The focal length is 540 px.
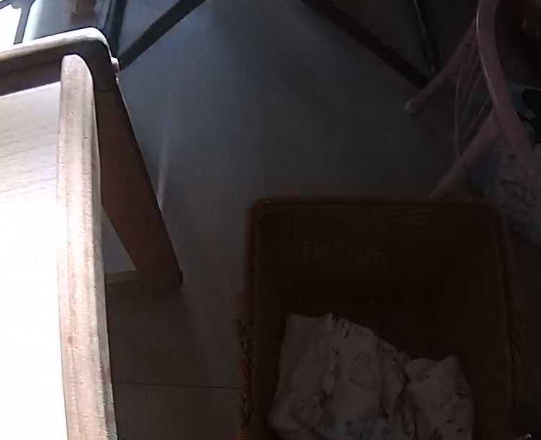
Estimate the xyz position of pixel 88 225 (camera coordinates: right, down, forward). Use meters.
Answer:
(-0.091, 0.001, 0.263)

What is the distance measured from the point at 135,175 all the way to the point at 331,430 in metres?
0.36

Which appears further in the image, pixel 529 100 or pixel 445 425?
pixel 529 100

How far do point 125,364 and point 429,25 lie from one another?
0.79m

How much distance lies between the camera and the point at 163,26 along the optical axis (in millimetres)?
752

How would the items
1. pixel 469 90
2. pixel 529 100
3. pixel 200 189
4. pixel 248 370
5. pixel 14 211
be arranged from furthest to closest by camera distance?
pixel 200 189 → pixel 529 100 → pixel 469 90 → pixel 248 370 → pixel 14 211

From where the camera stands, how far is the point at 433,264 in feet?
2.12

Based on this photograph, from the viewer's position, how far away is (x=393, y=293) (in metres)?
0.69

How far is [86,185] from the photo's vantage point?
0.27 metres

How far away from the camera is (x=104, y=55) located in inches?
12.53

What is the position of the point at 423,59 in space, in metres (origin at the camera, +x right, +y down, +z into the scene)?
(0.269, -0.295, 0.918)

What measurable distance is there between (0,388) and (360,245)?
1.527 ft

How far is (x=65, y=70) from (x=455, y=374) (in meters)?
0.51

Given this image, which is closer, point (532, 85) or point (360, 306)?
point (360, 306)

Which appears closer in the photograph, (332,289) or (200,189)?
(332,289)

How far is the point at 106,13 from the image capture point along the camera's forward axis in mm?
940

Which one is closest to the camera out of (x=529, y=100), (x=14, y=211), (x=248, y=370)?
(x=14, y=211)

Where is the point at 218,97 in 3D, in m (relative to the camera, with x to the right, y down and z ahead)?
(-0.082, -0.200, 0.865)

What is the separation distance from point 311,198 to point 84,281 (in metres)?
0.35

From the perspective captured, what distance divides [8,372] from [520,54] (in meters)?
0.99

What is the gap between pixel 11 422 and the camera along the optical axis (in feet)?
0.72

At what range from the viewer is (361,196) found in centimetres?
57.5

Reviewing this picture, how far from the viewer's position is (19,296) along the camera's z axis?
0.25 meters
